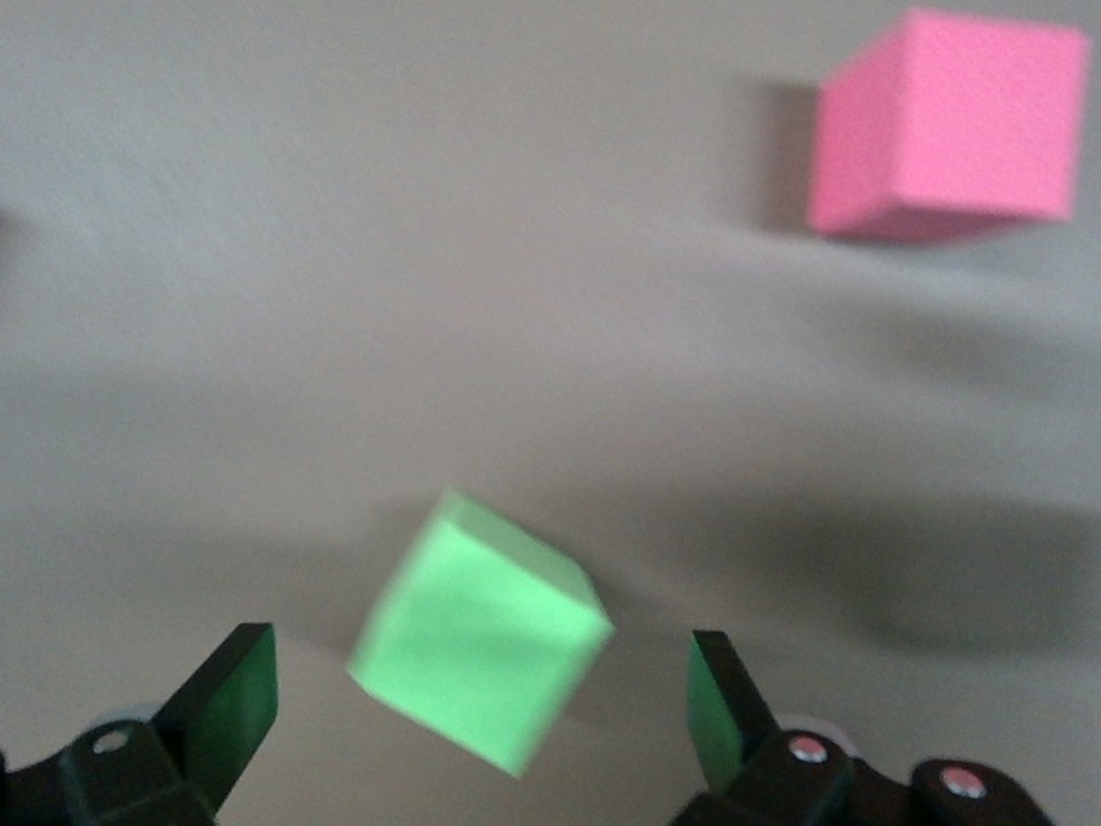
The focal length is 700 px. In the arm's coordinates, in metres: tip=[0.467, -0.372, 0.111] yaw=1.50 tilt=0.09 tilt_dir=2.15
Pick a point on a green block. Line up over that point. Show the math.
Green block: pixel (488, 627)
Going straight down, the gripper lands at: (481, 591)
Offset right in the image ≈ 0.002 m
Offset up in the image ≈ -0.012 m
Image right, in the arm's axes = (cos(yaw), sin(yaw)) = (cos(1.50), sin(1.50)) = (0.071, 0.997)
Image up, in the arm's axes = (-sin(yaw), cos(yaw)) = (-0.997, 0.071)
Move = offset right × image right + offset up × image up = 0.002 × (0.071, 0.997) + (-0.012) × (-0.997, 0.071) = (0.012, 0.001) m
Target = tip + move = (0.467, -0.372) + (0.012, 0.001) = (0.479, -0.371) m
Distance to move = √(0.012² + 0.001²) = 0.012 m
Lined up to begin with (within 0.02 m)? 0.012 < 0.02, so yes
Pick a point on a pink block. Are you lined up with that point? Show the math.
Pink block: pixel (949, 127)
Going straight down, the gripper lands at: (481, 591)
Offset right in the image ≈ 0.153 m
Offset up in the image ≈ 0.144 m
Image right, in the arm's axes = (cos(yaw), sin(yaw)) = (cos(1.50), sin(1.50)) = (0.071, 0.997)
Image up, in the arm's axes = (-sin(yaw), cos(yaw)) = (-0.997, 0.071)
Move = offset right × image right + offset up × image up = 0.153 × (0.071, 0.997) + 0.144 × (-0.997, 0.071) = (-0.133, 0.163) m
Target = tip + move = (0.467, -0.372) + (-0.133, 0.163) = (0.334, -0.209) m
Distance to move = √((-0.133)² + 0.163²) = 0.210 m
Lined up (within 0.02 m)? 0.210 ≥ 0.02, so no
